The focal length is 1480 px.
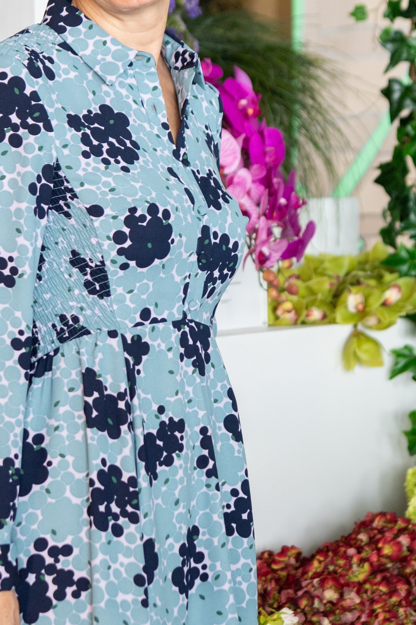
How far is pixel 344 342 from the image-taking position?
110 inches

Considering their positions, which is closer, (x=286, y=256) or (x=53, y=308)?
(x=53, y=308)

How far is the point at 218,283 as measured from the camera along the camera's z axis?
1726 millimetres

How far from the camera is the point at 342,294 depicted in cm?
284

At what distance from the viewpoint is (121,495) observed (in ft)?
5.02

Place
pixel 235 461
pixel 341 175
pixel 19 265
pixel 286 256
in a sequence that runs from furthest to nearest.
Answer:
pixel 341 175 > pixel 286 256 > pixel 235 461 > pixel 19 265

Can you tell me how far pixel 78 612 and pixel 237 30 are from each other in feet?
10.9

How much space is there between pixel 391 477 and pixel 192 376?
1.35 meters

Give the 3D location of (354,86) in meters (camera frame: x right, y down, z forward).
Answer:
(0.49, -0.76, 5.09)

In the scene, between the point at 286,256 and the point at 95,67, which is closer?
the point at 95,67

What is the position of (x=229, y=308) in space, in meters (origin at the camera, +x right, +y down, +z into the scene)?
(0.04, -0.01, 2.63)

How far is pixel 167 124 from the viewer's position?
1666mm

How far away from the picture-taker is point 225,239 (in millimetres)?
1690

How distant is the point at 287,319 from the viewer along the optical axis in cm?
276

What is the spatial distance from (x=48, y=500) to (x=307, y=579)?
108cm

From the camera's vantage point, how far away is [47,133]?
4.91 ft

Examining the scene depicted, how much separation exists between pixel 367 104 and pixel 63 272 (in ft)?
12.0

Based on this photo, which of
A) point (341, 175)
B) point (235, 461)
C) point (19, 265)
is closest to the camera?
point (19, 265)

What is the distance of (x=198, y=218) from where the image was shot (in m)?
1.62

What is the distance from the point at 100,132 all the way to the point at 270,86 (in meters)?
3.07

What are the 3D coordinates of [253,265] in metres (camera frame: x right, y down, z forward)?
(0.08, -0.08, 2.63)

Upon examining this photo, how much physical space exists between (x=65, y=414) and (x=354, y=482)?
1402mm

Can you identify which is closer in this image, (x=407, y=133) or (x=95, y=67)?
(x=95, y=67)
